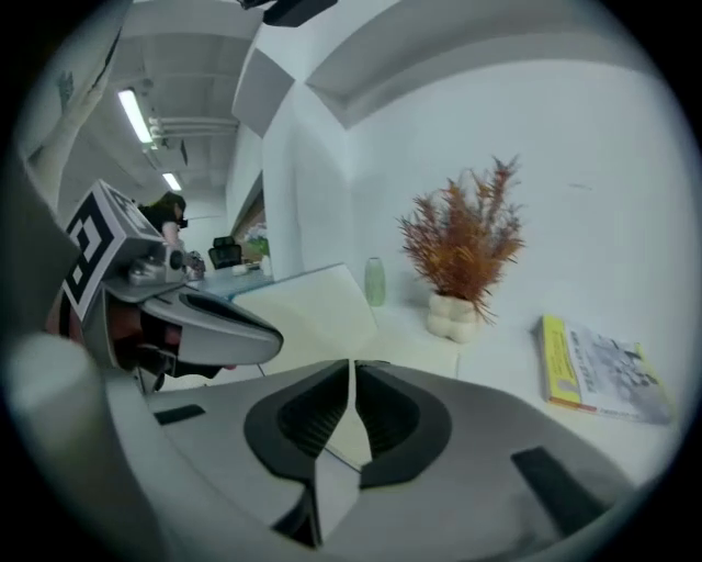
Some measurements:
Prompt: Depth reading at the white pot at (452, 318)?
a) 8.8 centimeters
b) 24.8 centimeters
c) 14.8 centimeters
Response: b

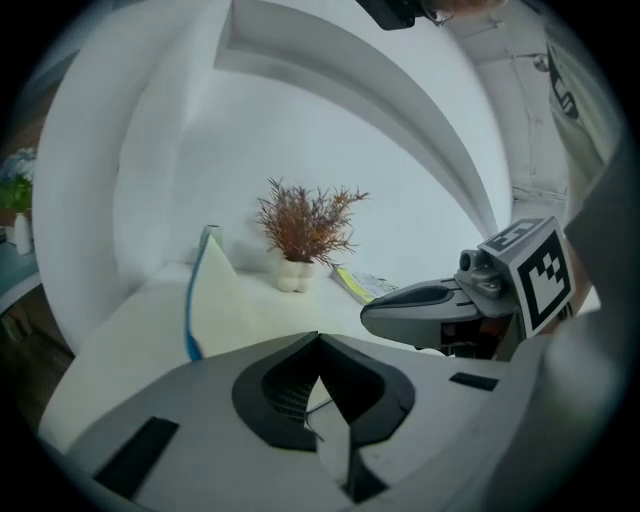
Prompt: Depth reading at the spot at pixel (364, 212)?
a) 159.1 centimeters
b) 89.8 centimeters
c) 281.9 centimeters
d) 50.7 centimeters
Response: d

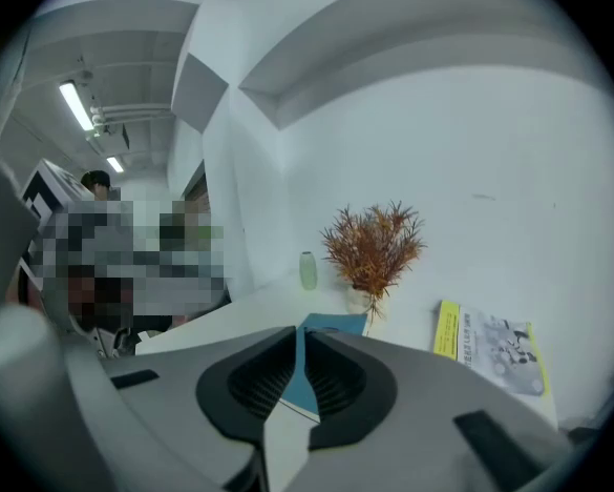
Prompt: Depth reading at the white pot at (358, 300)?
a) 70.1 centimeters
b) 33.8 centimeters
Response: b

